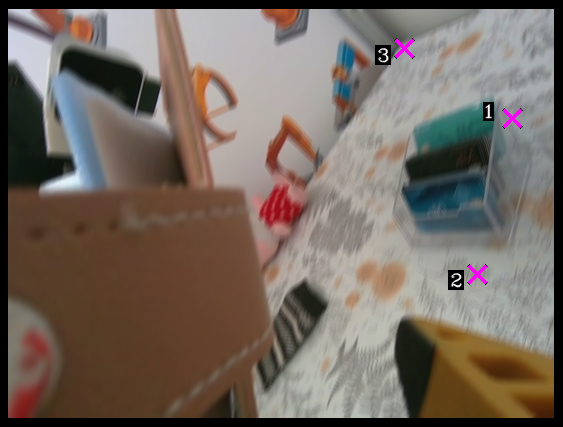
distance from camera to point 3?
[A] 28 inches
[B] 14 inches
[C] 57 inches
[A] 28 inches
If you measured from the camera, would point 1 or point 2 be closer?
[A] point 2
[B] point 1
[A] point 2
